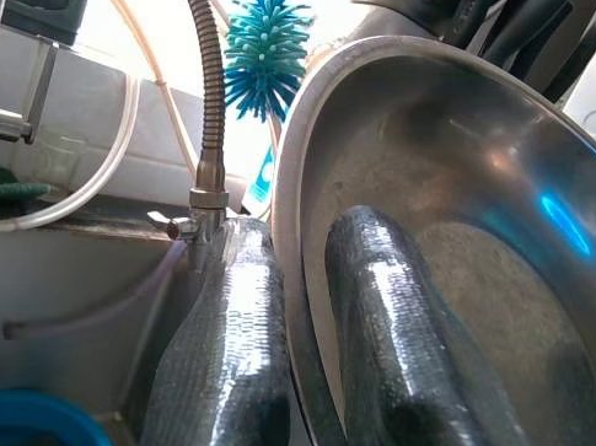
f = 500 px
Looking at this photo, what's the depth of the bowl at (487, 200)?
0.205 meters
i need the depth for the point at (514, 309)
0.193 meters
What's the depth of the point at (31, 86) in this frame?
0.361 meters
Is the point at (173, 116) at less than 0.8 meters from the camera?
Yes
How far is the point at (98, 116) from me, looking through this camera?
0.424 meters
what's the real distance the point at (514, 309) to the point at (98, 116)
0.371 meters
Distance from the point at (385, 175) to the bowl at (487, 200)?
0.055 meters
